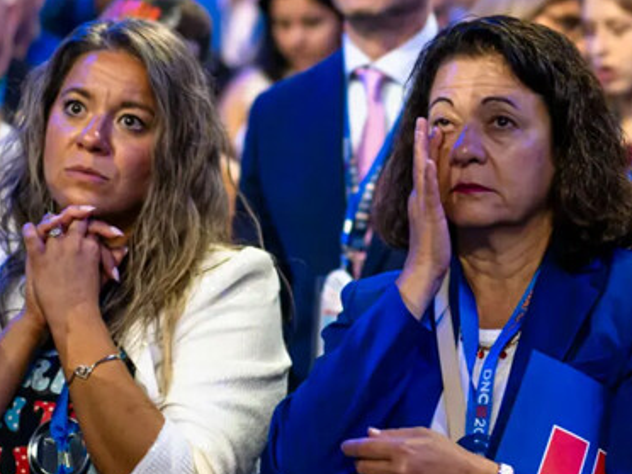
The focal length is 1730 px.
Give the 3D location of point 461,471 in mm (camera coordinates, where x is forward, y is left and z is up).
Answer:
(2687, -225, -364)

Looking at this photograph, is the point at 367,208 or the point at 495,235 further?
the point at 367,208

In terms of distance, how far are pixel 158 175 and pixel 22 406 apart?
530 millimetres

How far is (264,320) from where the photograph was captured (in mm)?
3304

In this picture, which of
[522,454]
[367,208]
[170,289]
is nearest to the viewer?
[522,454]

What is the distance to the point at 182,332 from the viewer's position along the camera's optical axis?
3.24 meters

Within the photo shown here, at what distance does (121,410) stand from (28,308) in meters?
0.33

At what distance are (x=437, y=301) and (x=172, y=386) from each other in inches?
20.9

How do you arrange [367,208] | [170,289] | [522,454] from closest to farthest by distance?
[522,454]
[170,289]
[367,208]

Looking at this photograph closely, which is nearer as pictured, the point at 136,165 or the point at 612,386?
the point at 612,386

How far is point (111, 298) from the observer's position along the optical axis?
3313 millimetres

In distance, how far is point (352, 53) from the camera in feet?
15.9

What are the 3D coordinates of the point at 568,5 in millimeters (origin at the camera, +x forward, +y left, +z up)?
(5745, -838, 768)

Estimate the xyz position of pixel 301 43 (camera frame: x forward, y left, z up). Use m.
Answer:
(6.29, 0.05, 0.70)

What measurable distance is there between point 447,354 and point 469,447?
7.1 inches

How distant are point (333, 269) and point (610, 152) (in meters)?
1.46

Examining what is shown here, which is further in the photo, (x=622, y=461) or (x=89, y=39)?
(x=89, y=39)

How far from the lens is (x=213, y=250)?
339 cm

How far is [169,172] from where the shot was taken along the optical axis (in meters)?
3.39

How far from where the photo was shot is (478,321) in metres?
3.01

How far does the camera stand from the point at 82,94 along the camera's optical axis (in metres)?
3.41

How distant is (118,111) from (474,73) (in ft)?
2.49

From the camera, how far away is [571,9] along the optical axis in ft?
18.8
